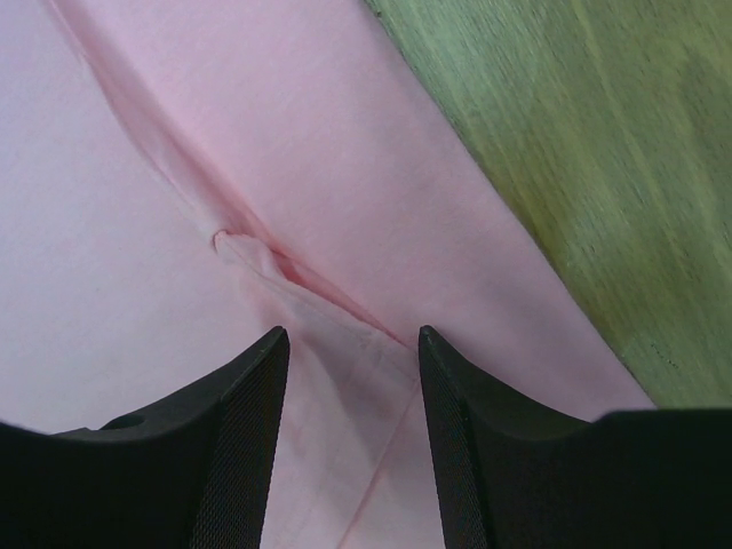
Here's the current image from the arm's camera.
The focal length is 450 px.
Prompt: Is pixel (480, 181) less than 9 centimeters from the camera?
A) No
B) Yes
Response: A)

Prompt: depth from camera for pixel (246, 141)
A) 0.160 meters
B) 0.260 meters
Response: A)

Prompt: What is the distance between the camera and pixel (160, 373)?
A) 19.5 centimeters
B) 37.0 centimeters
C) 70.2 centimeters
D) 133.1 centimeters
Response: A)

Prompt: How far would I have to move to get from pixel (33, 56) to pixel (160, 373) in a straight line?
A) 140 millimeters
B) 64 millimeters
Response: A)

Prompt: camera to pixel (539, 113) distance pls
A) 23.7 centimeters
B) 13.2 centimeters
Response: B)

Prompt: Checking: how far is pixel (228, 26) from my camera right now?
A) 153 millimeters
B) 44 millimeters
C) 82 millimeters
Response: A)

